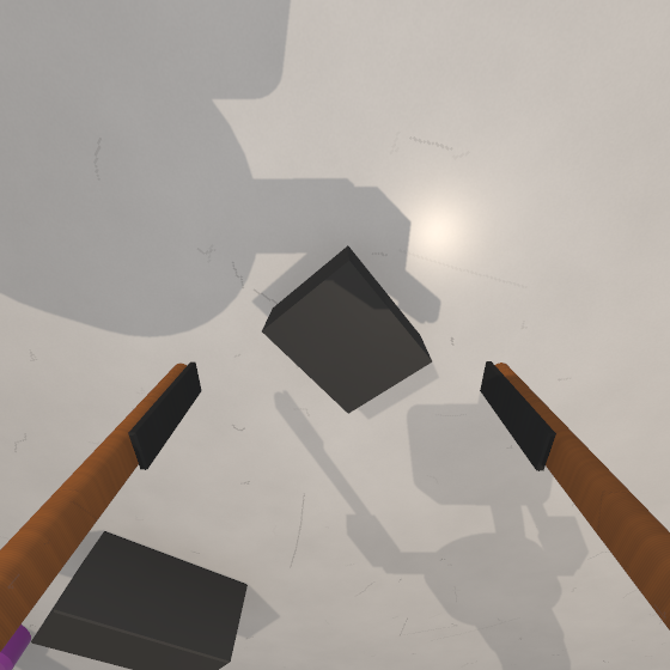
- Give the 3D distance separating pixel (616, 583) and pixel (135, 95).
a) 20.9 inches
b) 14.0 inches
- b
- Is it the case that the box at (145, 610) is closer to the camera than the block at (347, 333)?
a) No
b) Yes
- a
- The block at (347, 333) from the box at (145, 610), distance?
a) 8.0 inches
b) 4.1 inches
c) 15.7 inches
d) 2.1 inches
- a
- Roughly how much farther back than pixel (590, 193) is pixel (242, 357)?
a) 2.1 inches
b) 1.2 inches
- b
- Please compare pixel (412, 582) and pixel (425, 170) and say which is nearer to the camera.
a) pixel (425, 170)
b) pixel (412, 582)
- a
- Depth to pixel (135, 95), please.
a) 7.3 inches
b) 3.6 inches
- b
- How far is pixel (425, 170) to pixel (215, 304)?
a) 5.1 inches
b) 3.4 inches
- b
